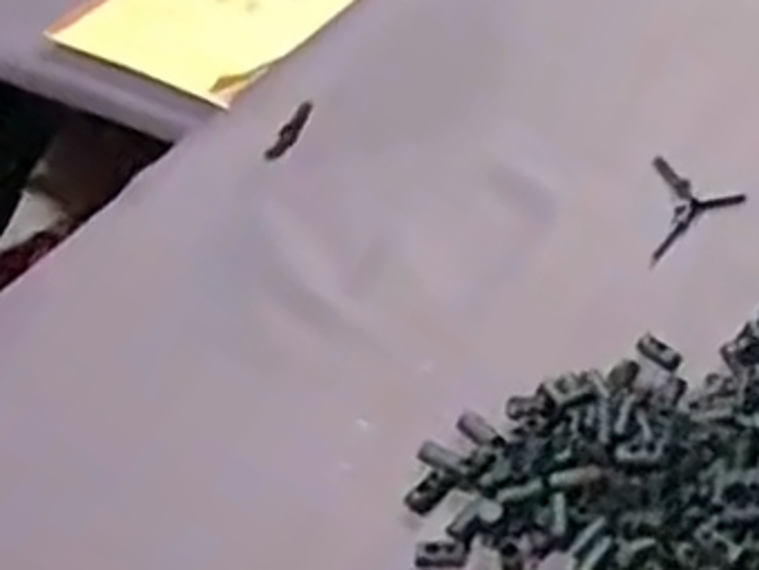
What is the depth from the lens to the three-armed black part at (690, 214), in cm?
64.7
